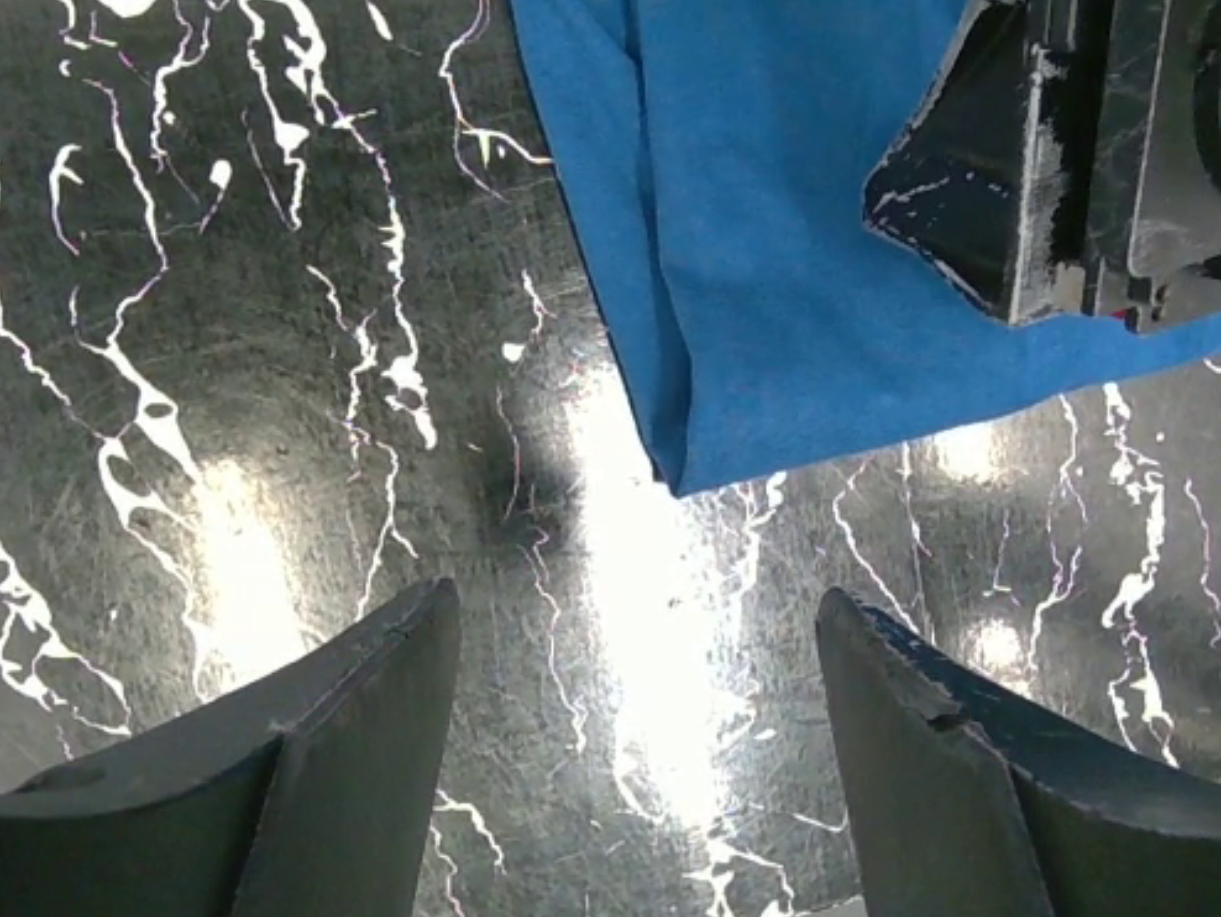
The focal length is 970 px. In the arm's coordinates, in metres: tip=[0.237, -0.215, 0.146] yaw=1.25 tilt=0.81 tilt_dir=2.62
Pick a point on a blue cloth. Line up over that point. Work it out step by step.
Blue cloth: at (732, 50)
Going straight down, the gripper lands at: (548, 521)
Error right in the picture ≈ 0.046 m
Error up in the picture ≈ 0.130 m
Picture right, in the arm's axes = (cos(yaw), sin(yaw)) = (cos(1.25), sin(1.25)) = (0.315, 0.949)
Picture up, in the arm's axes = (-sin(yaw), cos(yaw)) = (-0.949, 0.315)
Move = error right × picture right + error up × picture up = 0.046 × (0.315, 0.949) + 0.130 × (-0.949, 0.315) = (-0.109, 0.085) m
Goal = tip + move = (0.237, -0.215) + (-0.109, 0.085) = (0.128, -0.130) m
Distance to move = √((-0.109)² + 0.085²) = 0.138 m
Lined up already (within 0.02 m)? 0.138 ≥ 0.02, so no
